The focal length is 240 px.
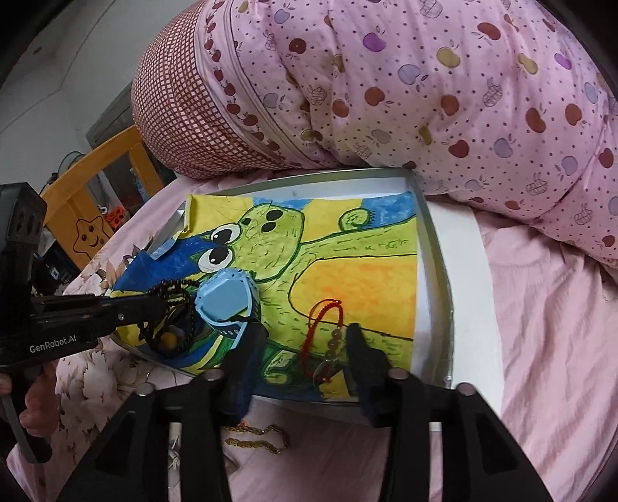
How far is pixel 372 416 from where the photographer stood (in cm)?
6.7

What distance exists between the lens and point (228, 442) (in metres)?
0.139

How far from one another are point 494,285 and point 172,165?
594mm

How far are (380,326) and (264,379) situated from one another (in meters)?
0.099

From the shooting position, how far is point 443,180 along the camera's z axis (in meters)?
0.205

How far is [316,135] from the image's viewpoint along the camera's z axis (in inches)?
10.33

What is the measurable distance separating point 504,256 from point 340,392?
0.673 feet

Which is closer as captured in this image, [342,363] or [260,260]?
[342,363]

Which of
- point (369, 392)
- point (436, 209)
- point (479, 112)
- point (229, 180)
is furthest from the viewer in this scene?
point (229, 180)

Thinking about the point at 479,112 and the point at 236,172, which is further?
the point at 236,172

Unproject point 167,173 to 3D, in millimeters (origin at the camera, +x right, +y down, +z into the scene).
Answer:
(-933, -641, 1320)

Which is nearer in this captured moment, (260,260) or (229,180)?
(260,260)

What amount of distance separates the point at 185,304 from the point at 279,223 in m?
0.149

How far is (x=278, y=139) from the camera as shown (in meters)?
0.273

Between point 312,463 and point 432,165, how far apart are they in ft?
0.911

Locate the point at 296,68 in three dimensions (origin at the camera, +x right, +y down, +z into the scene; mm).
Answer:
(-9, -202, 177)

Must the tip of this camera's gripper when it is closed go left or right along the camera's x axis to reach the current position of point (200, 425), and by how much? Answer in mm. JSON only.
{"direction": "left", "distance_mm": 30}

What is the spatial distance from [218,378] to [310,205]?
10.01 inches

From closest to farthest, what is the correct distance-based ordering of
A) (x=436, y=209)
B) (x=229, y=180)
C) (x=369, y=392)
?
(x=369, y=392), (x=436, y=209), (x=229, y=180)

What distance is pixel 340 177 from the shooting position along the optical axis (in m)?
0.279

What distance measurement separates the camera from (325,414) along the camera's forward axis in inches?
5.71

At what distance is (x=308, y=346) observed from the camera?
0.590 ft

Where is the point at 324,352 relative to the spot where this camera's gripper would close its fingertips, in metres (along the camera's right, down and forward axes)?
(0.014, 0.027, 0.044)

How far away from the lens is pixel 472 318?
0.515ft

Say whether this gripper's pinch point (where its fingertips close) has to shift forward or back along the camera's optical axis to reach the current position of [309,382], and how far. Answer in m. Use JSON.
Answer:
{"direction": "forward", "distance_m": 0.029}

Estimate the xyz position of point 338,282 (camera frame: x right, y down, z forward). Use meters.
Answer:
(0.030, 0.012, 0.214)

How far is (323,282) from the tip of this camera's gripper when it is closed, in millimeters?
93
